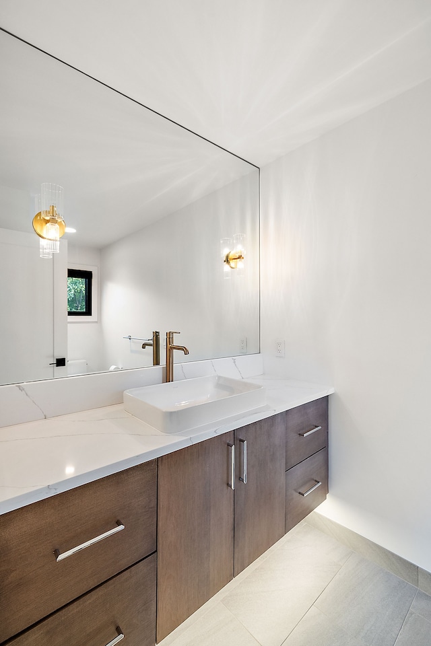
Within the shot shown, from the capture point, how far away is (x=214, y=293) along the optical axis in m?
1.96

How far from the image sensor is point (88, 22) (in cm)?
113

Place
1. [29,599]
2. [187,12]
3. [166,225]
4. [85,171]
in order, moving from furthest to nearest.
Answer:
[166,225]
[85,171]
[187,12]
[29,599]

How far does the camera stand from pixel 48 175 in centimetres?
127

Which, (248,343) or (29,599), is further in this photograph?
(248,343)

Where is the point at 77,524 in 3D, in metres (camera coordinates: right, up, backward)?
(-0.37, -0.54, -0.82)

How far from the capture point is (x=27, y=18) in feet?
3.65

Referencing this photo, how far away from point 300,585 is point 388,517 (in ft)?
1.83

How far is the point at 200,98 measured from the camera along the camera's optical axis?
1.52 m

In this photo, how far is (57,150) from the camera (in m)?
1.30

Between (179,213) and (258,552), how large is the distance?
1761 mm

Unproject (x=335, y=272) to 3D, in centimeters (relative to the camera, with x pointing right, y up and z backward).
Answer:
(70, 29, -177)

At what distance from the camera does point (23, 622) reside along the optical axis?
739mm

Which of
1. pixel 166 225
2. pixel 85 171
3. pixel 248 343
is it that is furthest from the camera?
pixel 248 343

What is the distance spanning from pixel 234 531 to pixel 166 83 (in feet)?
6.52

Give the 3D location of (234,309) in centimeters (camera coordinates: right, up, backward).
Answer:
(13, 9, -206)

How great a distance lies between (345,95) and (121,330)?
5.29 ft

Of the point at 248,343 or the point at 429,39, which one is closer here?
the point at 429,39

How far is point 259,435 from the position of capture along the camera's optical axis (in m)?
1.32

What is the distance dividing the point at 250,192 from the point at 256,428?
1630 millimetres

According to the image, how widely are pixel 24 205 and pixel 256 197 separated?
1501 mm

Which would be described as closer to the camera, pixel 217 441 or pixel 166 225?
pixel 217 441

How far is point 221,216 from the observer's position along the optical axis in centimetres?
202
